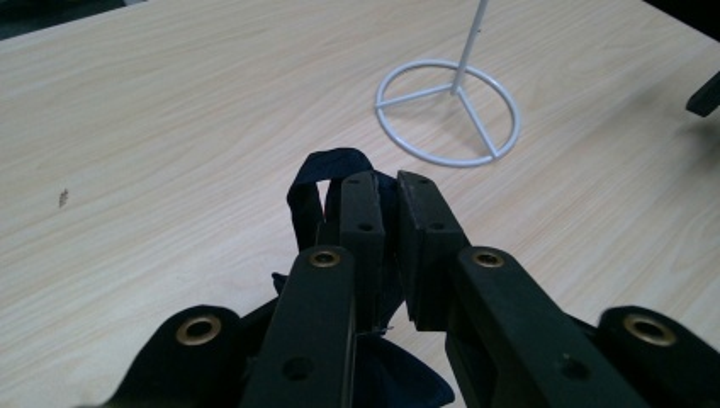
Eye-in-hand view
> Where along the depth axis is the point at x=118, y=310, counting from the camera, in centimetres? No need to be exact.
24cm
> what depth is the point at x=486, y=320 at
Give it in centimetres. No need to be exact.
6cm
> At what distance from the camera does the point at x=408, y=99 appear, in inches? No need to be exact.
13in
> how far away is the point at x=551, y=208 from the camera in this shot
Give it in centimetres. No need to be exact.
30cm
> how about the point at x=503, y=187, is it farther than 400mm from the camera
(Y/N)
N
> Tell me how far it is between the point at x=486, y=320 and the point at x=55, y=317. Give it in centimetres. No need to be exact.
28cm
